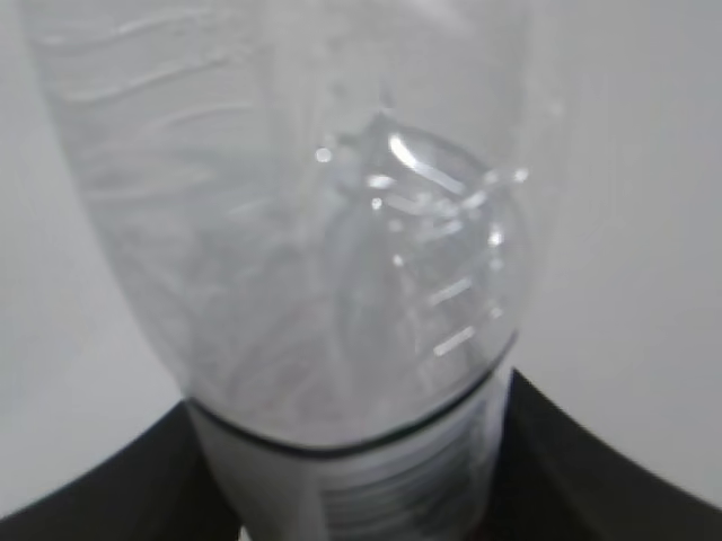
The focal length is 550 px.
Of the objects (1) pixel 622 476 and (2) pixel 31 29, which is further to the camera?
(2) pixel 31 29

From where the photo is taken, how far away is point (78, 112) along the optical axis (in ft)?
1.060

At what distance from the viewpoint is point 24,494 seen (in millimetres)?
294

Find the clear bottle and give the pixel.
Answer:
(317,225)

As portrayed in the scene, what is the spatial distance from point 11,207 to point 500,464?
0.307 m

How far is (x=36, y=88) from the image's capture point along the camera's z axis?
323mm

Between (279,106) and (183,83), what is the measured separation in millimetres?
58

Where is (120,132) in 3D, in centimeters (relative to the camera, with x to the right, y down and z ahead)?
(-14.1, -6.8, 32.3)

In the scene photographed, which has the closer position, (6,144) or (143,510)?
(143,510)

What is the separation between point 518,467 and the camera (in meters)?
0.082

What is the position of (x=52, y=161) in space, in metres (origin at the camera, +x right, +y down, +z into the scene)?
(-0.185, -0.053, 0.331)

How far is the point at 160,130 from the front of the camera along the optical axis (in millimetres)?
324

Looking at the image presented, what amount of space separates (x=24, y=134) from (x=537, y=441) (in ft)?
1.095

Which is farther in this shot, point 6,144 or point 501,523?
point 6,144

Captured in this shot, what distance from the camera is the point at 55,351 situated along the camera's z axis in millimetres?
327

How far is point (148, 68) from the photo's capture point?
1.078 ft

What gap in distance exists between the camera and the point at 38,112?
324 mm

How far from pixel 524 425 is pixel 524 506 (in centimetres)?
1.1
